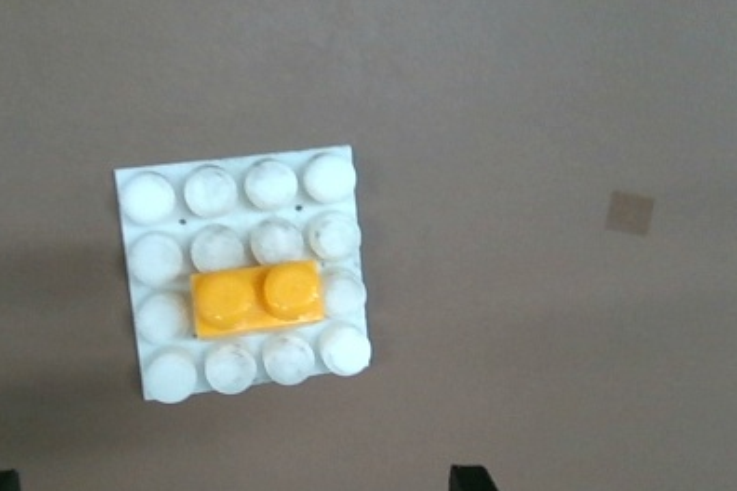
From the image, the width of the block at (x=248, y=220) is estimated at 0.126 meters.
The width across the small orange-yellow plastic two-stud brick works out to 0.029 meters.
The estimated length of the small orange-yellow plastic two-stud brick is 0.060 meters.
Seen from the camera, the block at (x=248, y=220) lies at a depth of 0.388 meters.
